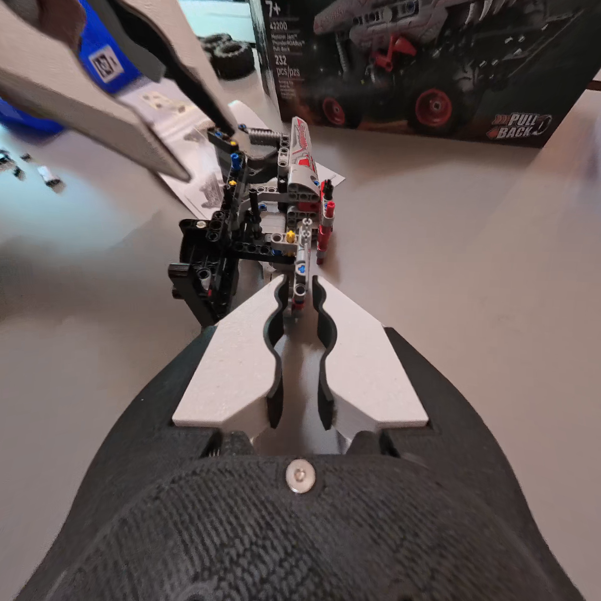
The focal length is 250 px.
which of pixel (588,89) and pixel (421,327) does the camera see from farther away Pixel (588,89) is further away.
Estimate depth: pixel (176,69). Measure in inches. The depth is 4.0 inches.
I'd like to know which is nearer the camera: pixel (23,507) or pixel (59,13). Pixel (59,13) is closer.
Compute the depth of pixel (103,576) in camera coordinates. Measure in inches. The depth is 1.5 inches.
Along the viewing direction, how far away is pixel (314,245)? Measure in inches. Approximately 8.1 inches.
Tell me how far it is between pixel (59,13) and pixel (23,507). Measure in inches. About 10.4 inches apart.
